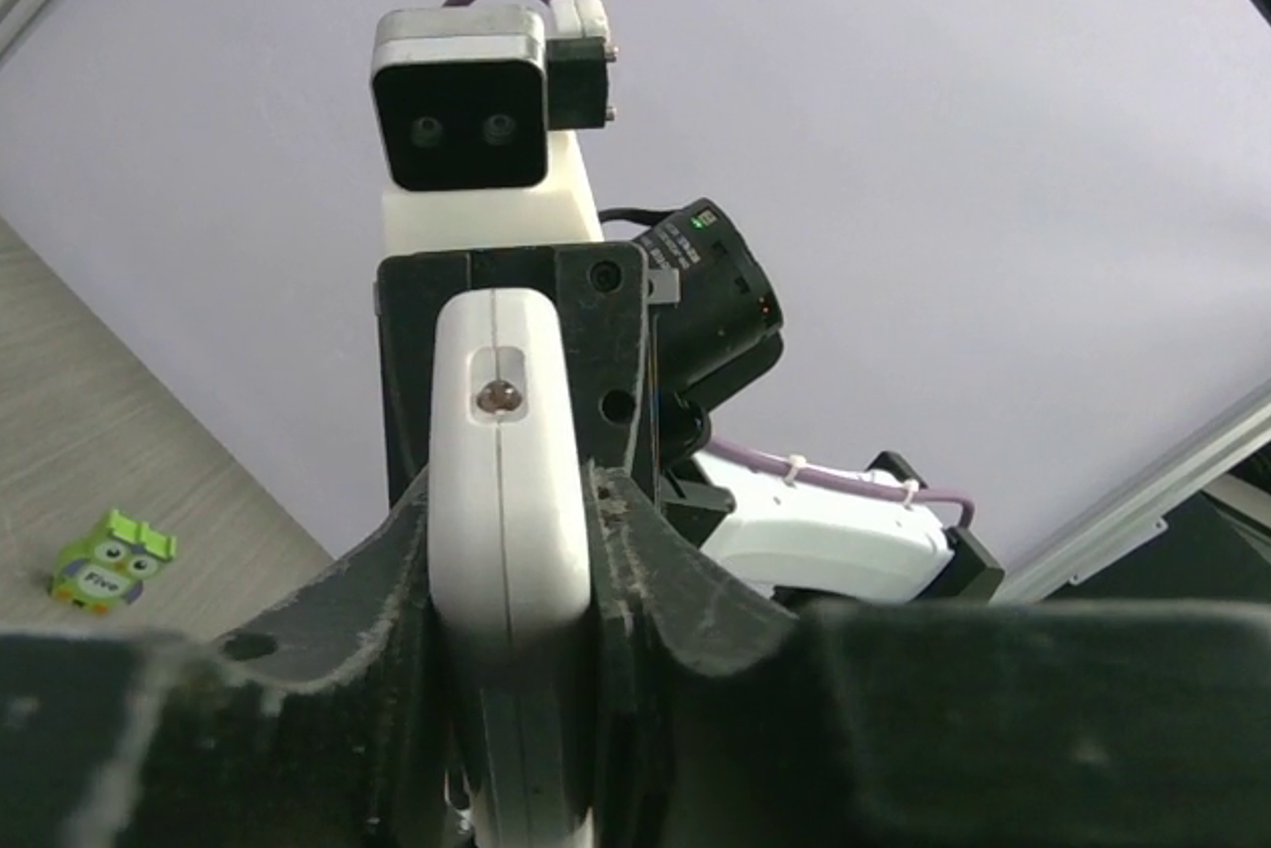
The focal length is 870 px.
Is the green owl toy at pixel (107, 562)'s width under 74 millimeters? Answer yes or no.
Yes.
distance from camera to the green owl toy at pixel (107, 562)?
54.8 centimeters.
